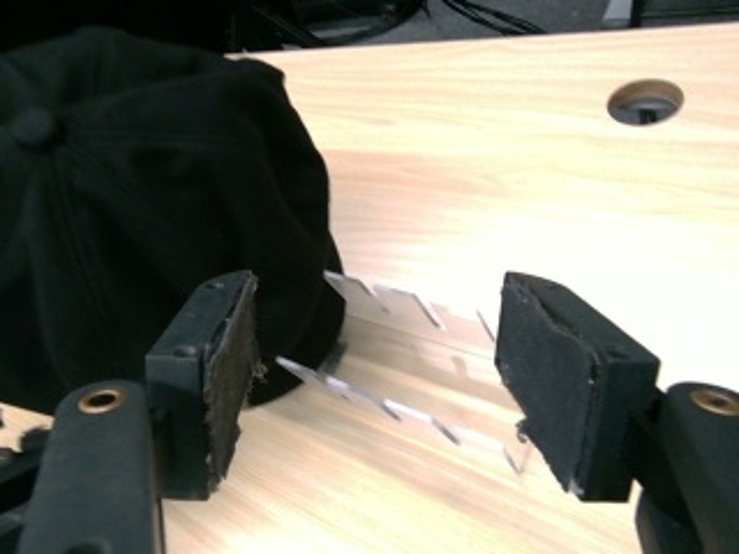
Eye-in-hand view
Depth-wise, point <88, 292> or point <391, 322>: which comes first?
Point <88, 292>.

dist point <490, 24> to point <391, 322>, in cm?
134.1 cm.

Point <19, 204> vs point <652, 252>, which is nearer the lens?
Point <19, 204>.

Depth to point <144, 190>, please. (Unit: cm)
20.4 cm.

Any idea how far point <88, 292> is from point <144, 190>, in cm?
4.8 cm.

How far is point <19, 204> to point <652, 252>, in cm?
35.1 cm.

